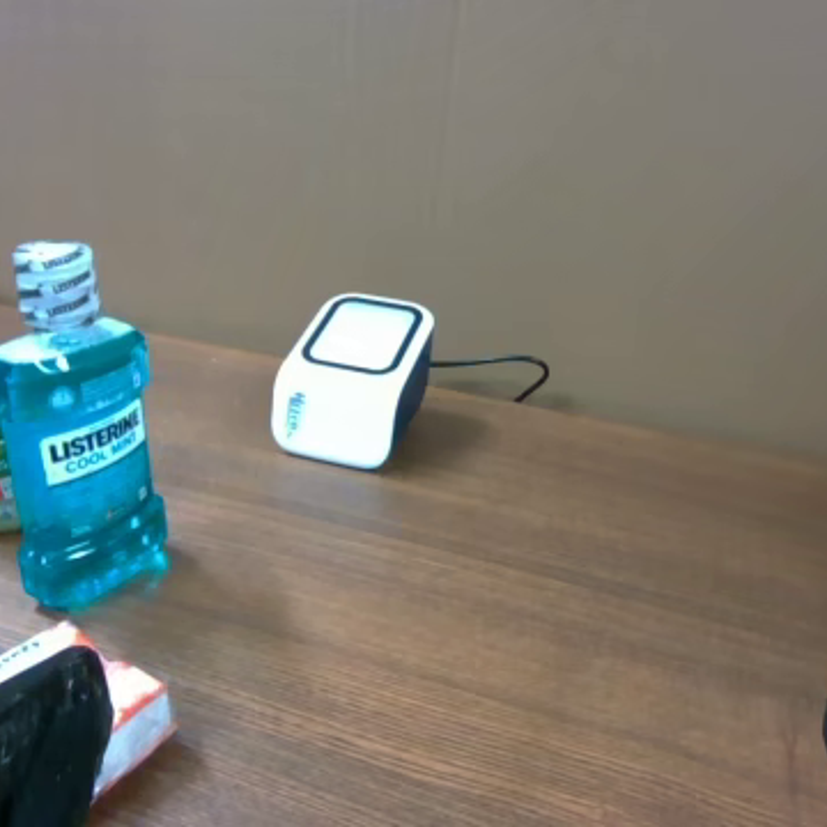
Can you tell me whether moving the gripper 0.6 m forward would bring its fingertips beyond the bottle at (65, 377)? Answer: Yes.
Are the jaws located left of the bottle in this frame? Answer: No.
